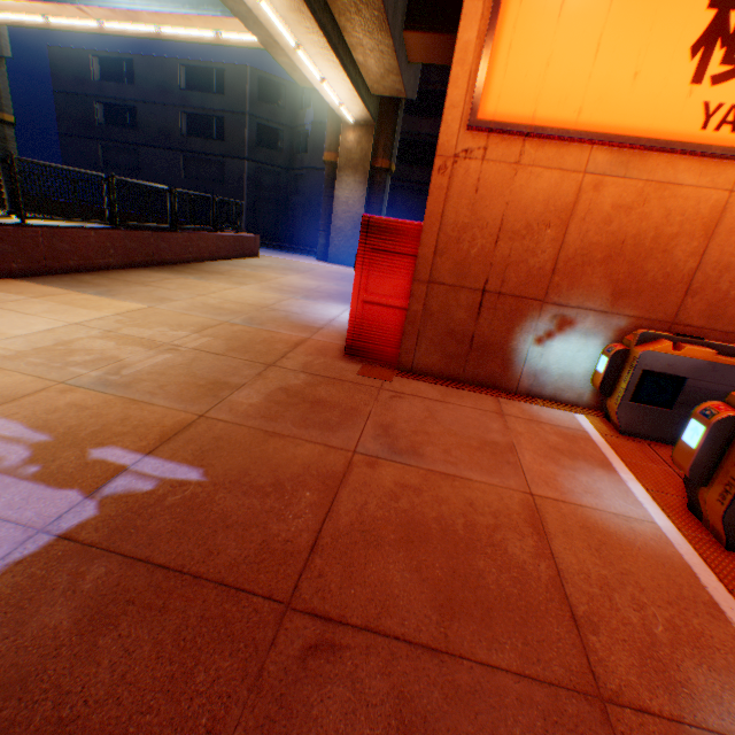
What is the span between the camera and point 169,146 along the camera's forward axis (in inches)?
1149

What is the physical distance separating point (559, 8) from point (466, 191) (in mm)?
1786

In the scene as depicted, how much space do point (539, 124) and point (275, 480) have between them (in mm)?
4488

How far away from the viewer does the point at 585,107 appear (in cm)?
386

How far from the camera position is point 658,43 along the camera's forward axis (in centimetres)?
360

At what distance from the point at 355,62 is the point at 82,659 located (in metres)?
15.2

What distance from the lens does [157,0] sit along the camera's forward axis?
40.4ft

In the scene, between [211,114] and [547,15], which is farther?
[211,114]

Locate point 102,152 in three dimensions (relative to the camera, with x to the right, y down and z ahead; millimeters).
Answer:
(-22060, -17944, 30625)

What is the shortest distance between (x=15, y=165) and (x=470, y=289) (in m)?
8.89

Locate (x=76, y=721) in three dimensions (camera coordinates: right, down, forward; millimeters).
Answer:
(-1076, 1310, 1358)

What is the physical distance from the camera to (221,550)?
2.12 metres

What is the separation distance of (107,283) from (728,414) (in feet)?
32.5

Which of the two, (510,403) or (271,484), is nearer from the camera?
(271,484)

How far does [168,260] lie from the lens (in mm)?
11008

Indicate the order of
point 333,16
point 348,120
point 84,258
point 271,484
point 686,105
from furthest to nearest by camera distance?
point 348,120 → point 333,16 → point 84,258 → point 686,105 → point 271,484

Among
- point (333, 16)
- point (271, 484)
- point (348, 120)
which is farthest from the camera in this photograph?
point (348, 120)

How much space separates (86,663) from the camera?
1530mm

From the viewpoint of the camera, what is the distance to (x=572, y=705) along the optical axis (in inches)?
64.7

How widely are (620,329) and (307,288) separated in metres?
8.10

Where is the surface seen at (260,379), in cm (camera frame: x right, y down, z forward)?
(-129, 14, 440)

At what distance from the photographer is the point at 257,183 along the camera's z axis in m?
29.8

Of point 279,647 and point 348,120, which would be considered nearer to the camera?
point 279,647
